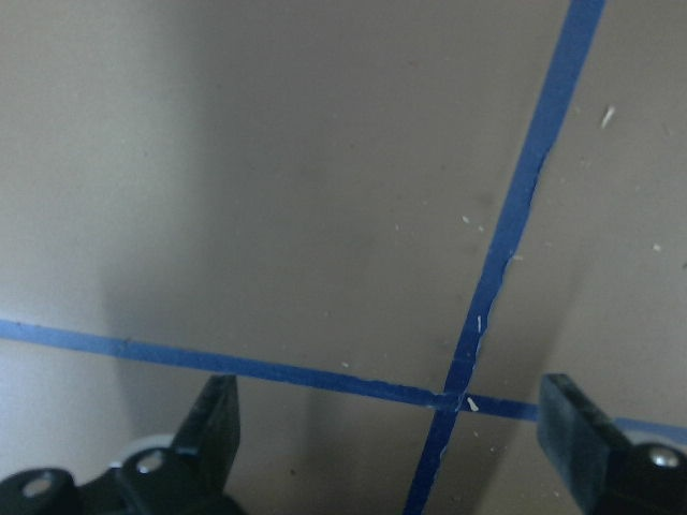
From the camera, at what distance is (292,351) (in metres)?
0.208

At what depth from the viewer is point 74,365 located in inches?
8.62

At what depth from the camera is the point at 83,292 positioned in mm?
201

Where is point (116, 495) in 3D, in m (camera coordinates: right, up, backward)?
(-0.044, -0.044, -0.093)

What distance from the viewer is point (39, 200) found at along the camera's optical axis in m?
0.184

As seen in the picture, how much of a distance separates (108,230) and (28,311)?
2.29 inches

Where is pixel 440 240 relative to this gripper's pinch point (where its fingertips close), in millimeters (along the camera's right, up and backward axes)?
(20, 44, -21)

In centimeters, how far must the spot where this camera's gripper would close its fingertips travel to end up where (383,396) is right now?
6.1

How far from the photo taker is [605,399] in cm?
20.9

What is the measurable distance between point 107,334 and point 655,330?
22.0cm

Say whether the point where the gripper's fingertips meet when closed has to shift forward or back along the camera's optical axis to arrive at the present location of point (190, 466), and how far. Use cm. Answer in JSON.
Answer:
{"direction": "back", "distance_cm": 5.1}

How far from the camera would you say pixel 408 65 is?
0.154 metres

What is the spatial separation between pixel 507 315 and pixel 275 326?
0.300 ft

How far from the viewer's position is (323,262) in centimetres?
18.8

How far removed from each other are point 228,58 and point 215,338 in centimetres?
11.0

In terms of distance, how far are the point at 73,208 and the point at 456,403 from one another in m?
0.171

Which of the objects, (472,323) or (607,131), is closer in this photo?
(607,131)

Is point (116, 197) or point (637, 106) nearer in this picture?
point (637, 106)

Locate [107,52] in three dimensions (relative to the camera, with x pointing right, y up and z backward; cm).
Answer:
(-7.7, 6.5, -15.8)

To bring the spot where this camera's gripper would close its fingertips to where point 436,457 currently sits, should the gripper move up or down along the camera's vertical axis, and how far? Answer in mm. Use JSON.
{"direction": "down", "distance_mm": 54}

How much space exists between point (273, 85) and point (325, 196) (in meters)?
0.041

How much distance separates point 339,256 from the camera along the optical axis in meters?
0.186

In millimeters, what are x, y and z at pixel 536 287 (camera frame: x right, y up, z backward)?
(68, -12, -187)

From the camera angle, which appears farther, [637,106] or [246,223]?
[246,223]

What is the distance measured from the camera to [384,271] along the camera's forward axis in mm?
188
